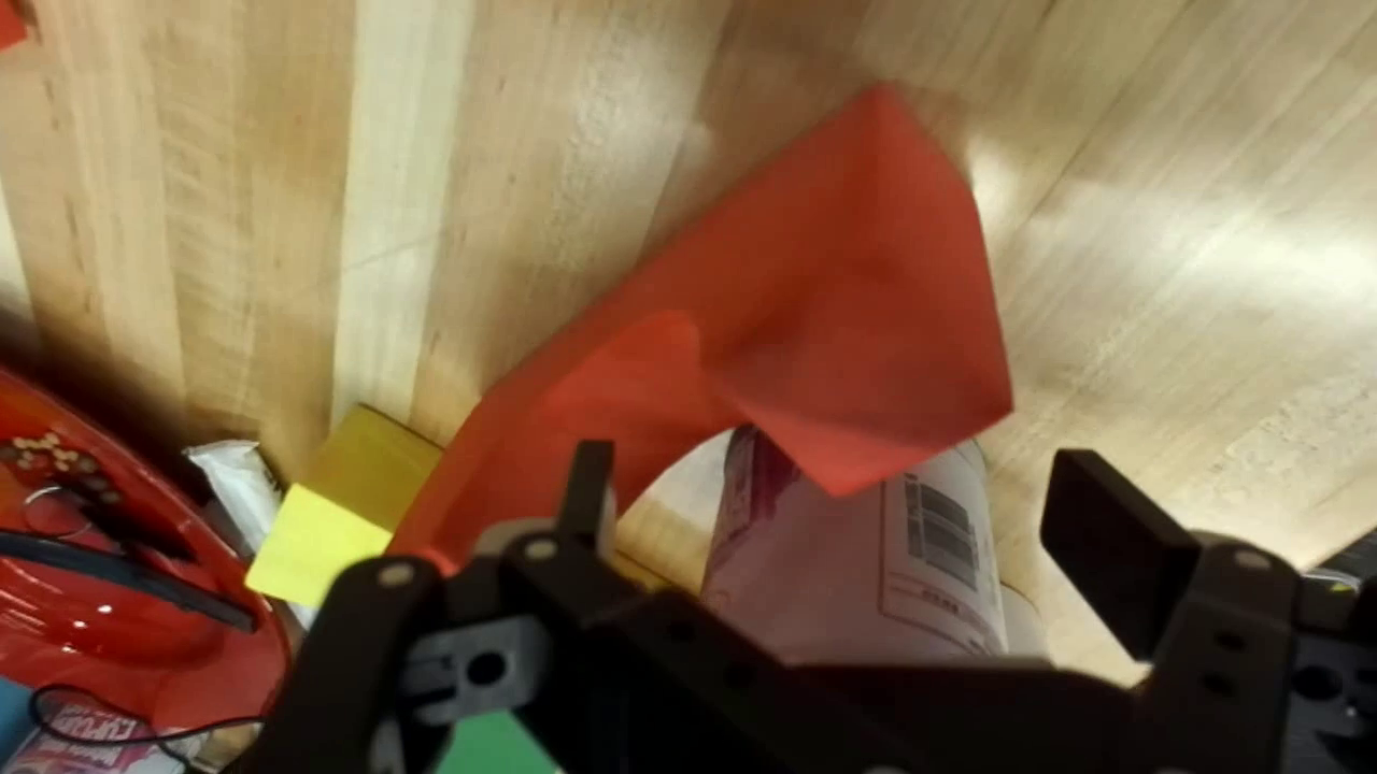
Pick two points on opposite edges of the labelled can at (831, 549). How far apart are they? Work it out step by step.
Physical size ≈ 6.7 cm
Endpoints: (712, 542), (996, 560)
Size in pixels = √((996 − 712)² + (560 − 542)²) = 285 px
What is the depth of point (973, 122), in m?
0.165
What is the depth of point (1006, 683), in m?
0.091
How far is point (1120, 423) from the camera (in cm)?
20.3
